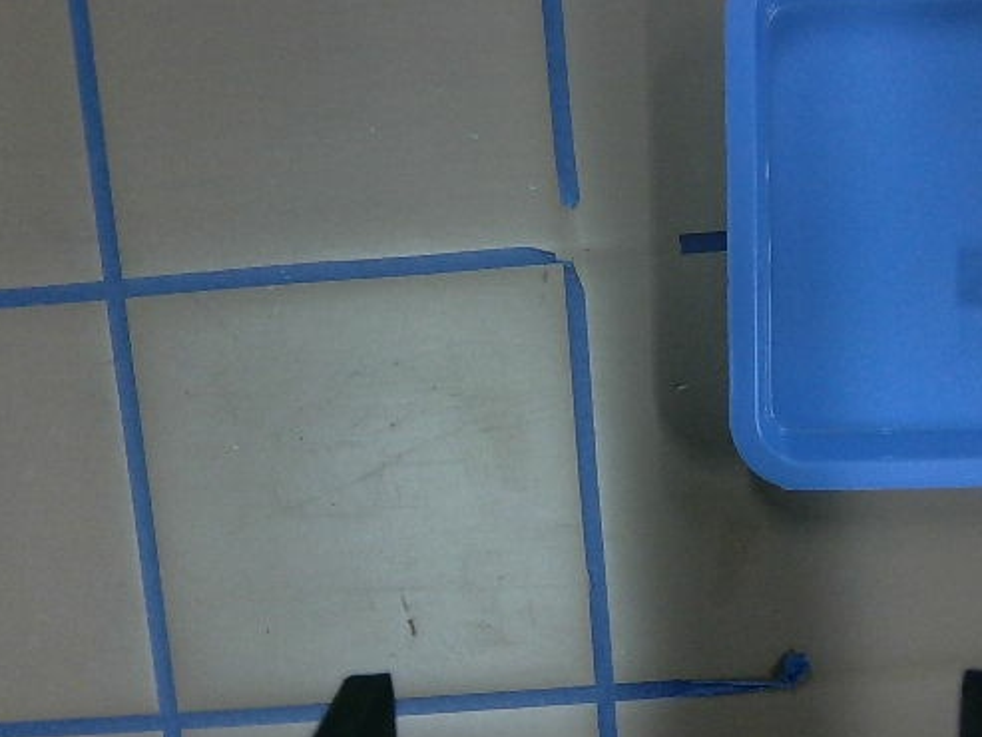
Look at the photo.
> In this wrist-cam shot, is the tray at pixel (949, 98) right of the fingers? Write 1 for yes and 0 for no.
1
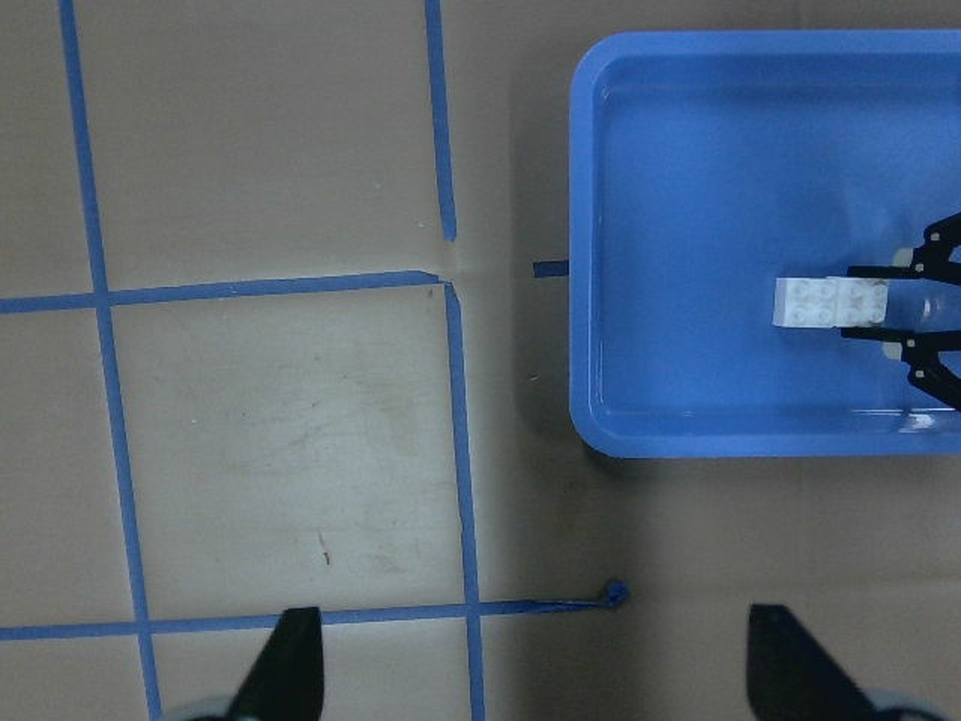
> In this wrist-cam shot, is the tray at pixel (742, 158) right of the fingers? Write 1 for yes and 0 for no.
1
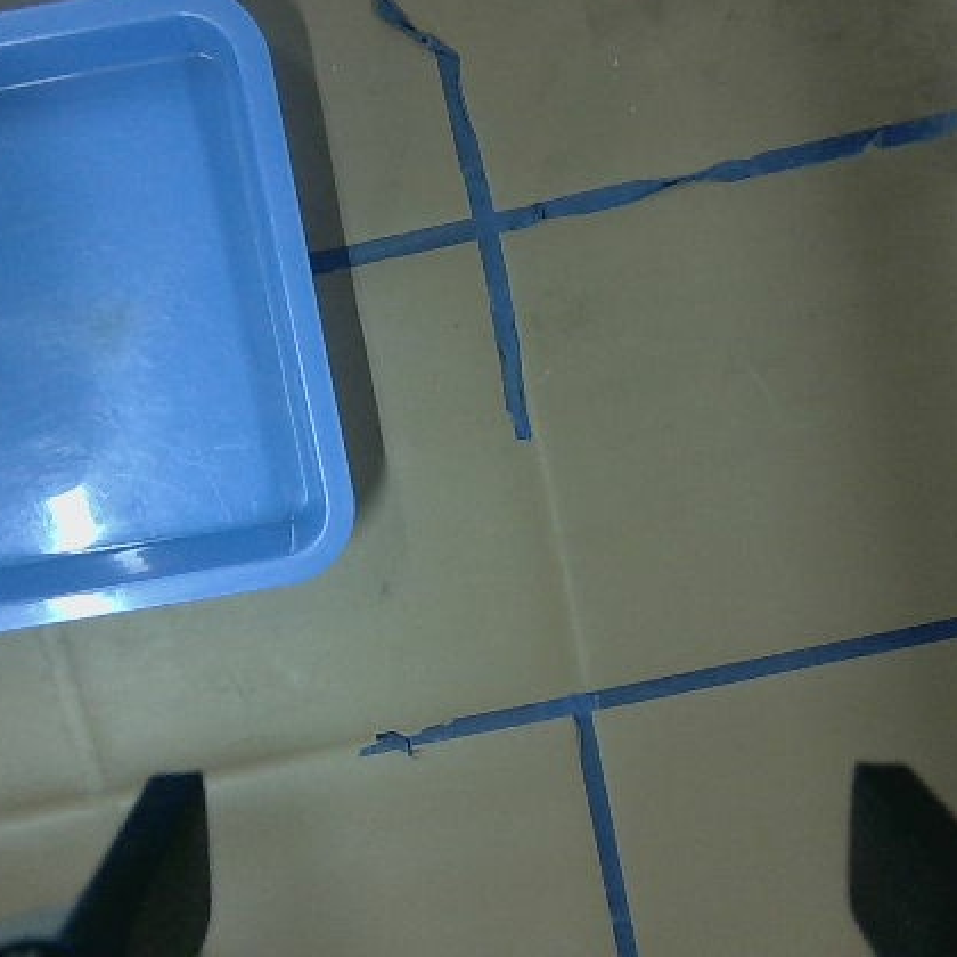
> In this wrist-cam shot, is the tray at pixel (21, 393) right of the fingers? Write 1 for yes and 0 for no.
0
